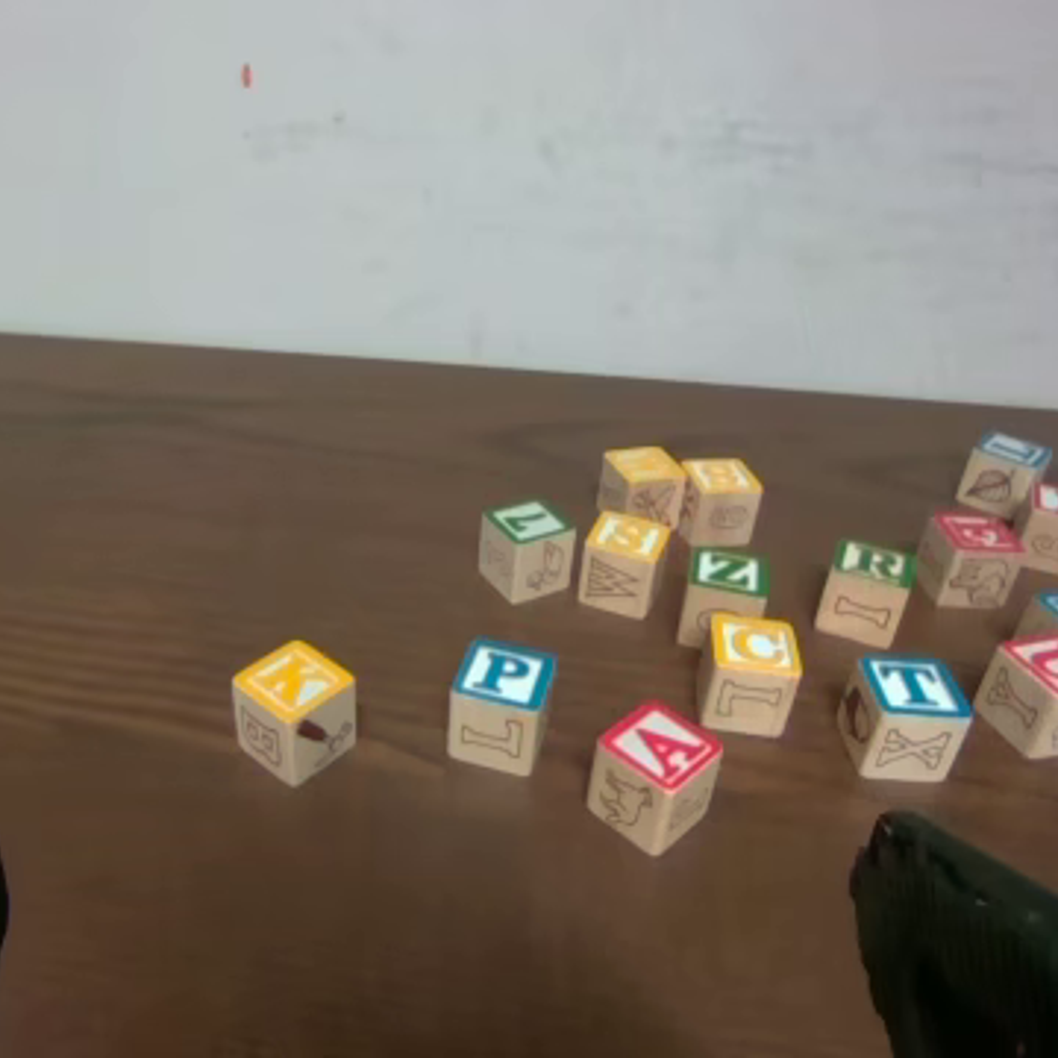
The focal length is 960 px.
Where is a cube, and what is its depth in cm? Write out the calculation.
Pixel: (656, 753)
Edge pixels: (618, 830), (687, 721)
Size in the image = √((687 - 618)² + (830 - 721)²) = 129 px
Real size ≈ 4.1 cm
Depth = focal length × real size / size in the image = 960 × 4.1 / 129 = 30.5 cm
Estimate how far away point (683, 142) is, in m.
0.539
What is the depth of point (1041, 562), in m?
0.435
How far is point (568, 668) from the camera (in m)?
0.371
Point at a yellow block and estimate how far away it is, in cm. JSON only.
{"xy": [295, 677], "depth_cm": 31.7}
